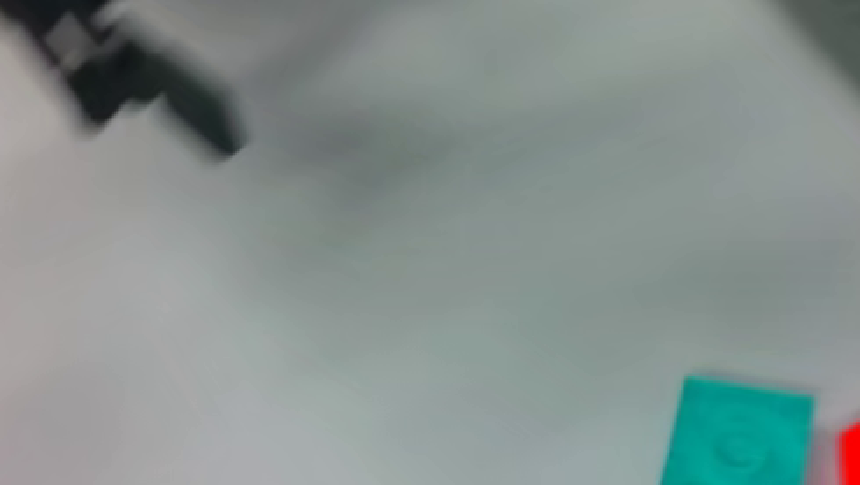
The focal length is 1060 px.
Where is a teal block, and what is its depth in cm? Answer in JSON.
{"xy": [739, 450], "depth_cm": 26.1}
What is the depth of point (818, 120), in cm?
31.4
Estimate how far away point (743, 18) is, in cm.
34.1
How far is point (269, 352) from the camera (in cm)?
30.9
